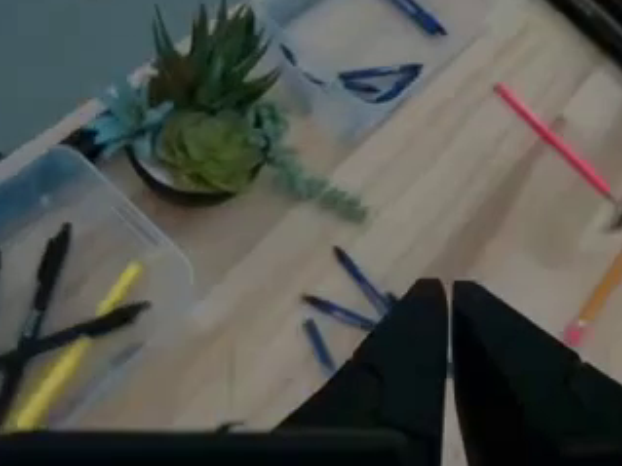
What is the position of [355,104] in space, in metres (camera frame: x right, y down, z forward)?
(0.041, -0.115, 0.561)

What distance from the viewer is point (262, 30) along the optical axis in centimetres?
47.1

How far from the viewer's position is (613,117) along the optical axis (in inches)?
25.12

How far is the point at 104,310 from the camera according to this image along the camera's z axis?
0.453m

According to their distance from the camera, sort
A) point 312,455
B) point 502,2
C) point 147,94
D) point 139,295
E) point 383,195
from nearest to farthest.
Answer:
point 312,455 < point 147,94 < point 139,295 < point 383,195 < point 502,2

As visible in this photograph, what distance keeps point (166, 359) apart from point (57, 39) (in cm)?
127.3

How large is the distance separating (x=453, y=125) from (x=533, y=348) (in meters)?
0.535

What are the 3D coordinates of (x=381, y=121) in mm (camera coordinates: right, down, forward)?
(65, -101, 570)

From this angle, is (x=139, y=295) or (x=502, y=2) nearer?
(x=139, y=295)

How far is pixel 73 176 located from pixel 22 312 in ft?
0.313

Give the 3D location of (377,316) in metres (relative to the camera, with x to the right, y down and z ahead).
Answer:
(0.055, 0.067, 0.508)

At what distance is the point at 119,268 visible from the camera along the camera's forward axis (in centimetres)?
47.3

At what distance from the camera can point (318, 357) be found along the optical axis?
48.6 cm

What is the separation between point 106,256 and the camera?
1.553ft

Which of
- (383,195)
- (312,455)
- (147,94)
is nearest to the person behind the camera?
(312,455)

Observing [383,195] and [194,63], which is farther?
[383,195]

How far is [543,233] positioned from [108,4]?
4.421 ft

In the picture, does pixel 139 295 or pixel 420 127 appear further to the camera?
pixel 420 127

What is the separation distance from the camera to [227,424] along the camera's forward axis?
0.459 metres

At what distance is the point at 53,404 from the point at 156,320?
82 mm

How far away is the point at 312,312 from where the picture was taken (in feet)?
1.633

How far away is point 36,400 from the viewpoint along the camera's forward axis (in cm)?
42.6

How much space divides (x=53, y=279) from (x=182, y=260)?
0.086 m
